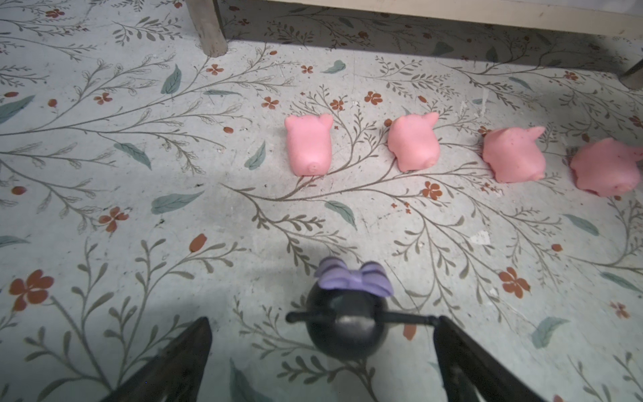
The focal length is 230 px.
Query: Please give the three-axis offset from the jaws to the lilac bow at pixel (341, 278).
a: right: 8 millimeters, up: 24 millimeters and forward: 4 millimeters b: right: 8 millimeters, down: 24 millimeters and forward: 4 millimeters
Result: a
